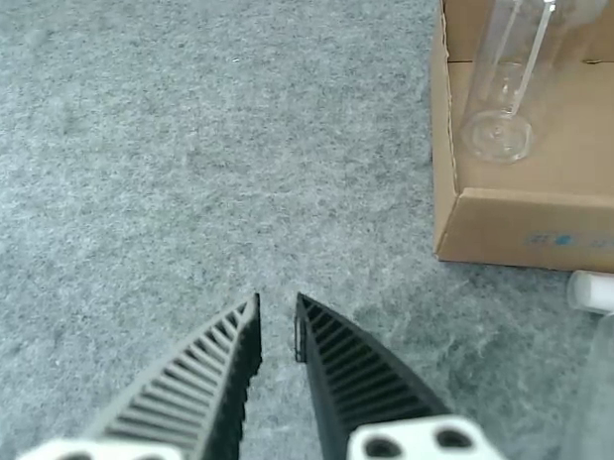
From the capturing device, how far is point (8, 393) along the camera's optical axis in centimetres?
20.9

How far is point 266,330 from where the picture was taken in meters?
0.211

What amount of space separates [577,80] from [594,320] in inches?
6.08

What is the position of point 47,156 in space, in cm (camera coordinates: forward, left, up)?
(28.9, 16.7, 4.7)

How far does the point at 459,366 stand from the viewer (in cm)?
19.4

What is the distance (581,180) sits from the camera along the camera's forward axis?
9.30 inches

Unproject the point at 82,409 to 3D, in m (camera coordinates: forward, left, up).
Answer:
(0.201, 0.100, -0.081)

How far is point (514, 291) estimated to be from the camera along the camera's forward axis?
20.9 cm

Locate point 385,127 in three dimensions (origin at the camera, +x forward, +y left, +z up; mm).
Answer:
(272, -48, 62)

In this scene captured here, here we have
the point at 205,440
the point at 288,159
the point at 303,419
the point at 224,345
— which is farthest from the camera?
the point at 288,159

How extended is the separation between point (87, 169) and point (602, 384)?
29.3 cm

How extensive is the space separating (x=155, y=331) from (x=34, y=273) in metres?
0.081

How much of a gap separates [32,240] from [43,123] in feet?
0.321

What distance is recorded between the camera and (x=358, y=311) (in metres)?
0.212

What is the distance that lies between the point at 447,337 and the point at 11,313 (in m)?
0.217

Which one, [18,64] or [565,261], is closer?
[565,261]

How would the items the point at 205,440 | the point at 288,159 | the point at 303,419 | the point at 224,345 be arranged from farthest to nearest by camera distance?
the point at 288,159, the point at 303,419, the point at 224,345, the point at 205,440

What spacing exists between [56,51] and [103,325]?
24.5 centimetres

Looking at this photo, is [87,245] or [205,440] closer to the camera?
[205,440]

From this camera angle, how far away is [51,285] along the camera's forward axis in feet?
0.777

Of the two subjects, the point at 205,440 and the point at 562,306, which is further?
the point at 562,306

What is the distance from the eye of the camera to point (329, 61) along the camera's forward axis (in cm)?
31.1

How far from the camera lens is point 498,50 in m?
0.206
